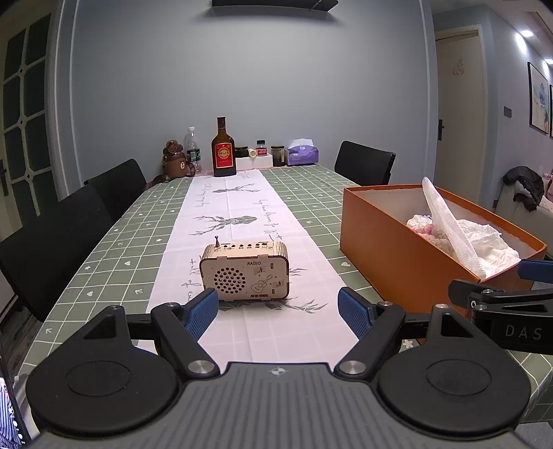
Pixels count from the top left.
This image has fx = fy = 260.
estimated width of the wooden radio at (x=250, y=270): 7.8cm
length estimate for the wooden radio at (x=250, y=270): 11.4cm
estimated 3D distance, the wooden radio at (x=250, y=270) to the orange box at (x=411, y=273): 19.9cm
